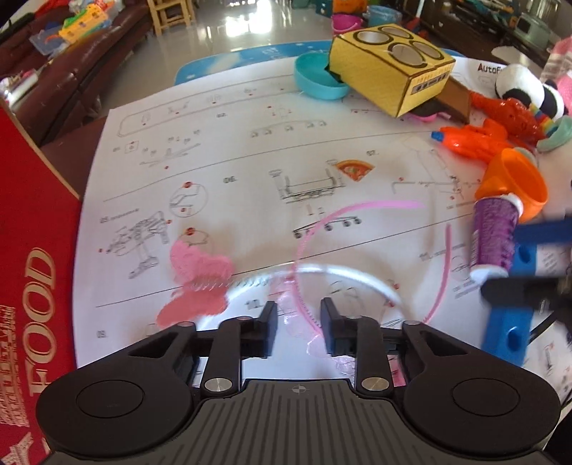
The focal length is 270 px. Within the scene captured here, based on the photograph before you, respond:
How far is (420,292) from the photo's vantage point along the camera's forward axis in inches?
7.05

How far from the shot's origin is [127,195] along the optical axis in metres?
0.218

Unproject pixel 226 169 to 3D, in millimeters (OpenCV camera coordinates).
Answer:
(-63, -67, 227)

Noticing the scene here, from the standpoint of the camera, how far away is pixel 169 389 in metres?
0.055

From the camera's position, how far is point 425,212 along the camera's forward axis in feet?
0.686

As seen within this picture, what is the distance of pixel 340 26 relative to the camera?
4.072 feet

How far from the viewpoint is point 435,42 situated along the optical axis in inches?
53.51

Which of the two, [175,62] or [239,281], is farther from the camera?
[175,62]

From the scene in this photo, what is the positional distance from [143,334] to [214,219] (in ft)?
0.346

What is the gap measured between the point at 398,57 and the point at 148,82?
5.222 feet

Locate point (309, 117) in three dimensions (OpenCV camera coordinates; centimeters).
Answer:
(1.2, -13.2, 25.9)

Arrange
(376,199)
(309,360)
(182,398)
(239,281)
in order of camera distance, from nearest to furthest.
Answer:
(182,398) < (309,360) < (239,281) < (376,199)

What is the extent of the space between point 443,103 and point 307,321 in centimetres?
28.8

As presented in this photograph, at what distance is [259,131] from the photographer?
249mm

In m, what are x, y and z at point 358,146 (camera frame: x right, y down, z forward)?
(0.058, -0.093, 0.240)

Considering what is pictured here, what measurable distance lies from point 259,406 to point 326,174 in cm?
20.0

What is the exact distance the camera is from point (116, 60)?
1067 millimetres

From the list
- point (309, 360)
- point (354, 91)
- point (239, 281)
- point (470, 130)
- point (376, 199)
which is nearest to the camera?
point (309, 360)

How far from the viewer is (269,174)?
224 millimetres

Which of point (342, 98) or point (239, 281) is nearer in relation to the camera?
point (239, 281)

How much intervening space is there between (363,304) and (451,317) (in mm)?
71

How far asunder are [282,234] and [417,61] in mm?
208

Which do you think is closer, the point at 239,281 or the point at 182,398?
the point at 182,398
